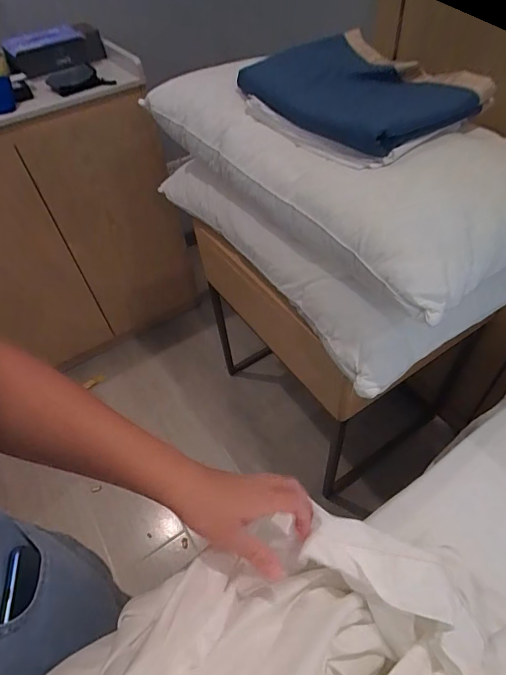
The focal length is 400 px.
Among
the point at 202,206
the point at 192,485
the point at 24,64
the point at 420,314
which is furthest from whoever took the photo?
the point at 24,64

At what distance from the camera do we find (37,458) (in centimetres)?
34.2

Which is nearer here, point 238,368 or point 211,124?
point 211,124

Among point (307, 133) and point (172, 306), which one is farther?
point (172, 306)

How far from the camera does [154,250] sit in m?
1.26

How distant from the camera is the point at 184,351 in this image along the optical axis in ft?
4.85

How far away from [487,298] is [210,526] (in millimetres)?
524

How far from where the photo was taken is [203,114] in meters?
0.71

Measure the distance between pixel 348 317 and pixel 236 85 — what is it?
1.530 ft

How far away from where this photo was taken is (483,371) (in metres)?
1.08

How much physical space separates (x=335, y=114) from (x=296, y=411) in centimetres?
88.4

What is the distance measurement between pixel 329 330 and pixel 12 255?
0.96 m

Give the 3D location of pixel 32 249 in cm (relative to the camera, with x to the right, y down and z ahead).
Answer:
(-60.8, -24.3, 111.2)

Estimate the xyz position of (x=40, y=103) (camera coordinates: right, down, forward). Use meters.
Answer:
(-0.495, -0.545, 0.938)

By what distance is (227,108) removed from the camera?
0.68 meters

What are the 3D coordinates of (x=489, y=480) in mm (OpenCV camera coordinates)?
(325, 196, 553)

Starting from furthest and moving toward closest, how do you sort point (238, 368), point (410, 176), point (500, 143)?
point (238, 368) → point (500, 143) → point (410, 176)

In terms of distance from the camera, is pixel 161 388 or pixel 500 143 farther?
pixel 161 388

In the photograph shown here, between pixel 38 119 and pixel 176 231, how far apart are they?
0.44 meters

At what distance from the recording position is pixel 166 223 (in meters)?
1.20

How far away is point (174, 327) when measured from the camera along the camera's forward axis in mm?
1614

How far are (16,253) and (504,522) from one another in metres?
1.24

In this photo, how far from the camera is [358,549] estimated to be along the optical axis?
0.36 meters
